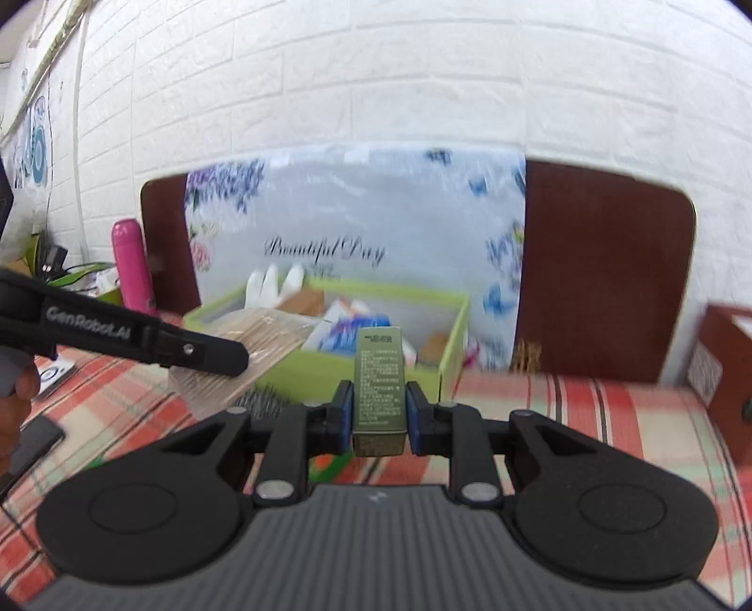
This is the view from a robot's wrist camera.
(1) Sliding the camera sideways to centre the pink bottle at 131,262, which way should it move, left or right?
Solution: left
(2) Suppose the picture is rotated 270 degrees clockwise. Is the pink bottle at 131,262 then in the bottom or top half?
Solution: bottom
